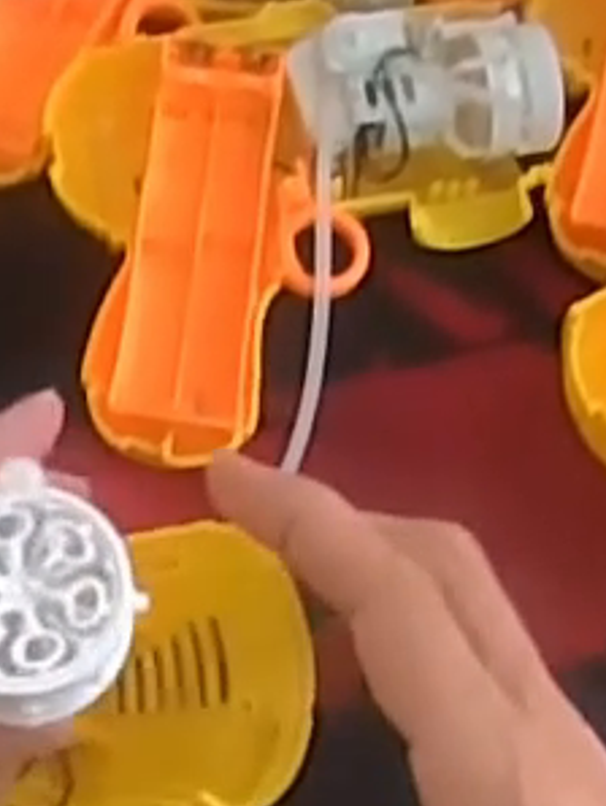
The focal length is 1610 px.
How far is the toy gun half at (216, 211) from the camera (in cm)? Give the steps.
Edges: (147, 147), (558, 143)
Physical size ≈ 10.6 cm
Size in the image = √((558 − 147)² + (147 − 143)²) = 411 px
Depth = focal length × physical size ÷ size in the image = 1610 × 10.6 ÷ 411 = 41.5 cm
